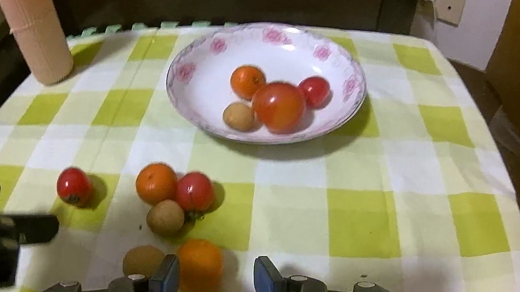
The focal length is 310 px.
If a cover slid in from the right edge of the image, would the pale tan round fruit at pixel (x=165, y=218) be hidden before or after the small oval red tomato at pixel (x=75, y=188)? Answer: before
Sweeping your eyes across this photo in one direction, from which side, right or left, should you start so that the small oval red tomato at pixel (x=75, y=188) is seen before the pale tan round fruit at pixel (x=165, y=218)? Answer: left
